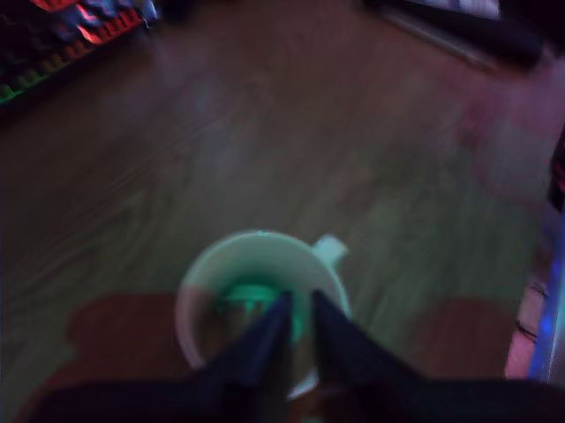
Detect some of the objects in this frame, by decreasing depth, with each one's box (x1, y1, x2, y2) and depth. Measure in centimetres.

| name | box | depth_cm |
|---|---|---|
| black backlit keyboard | [0, 0, 144, 108] | 32.6 |
| white mug | [176, 231, 350, 399] | 22.0 |

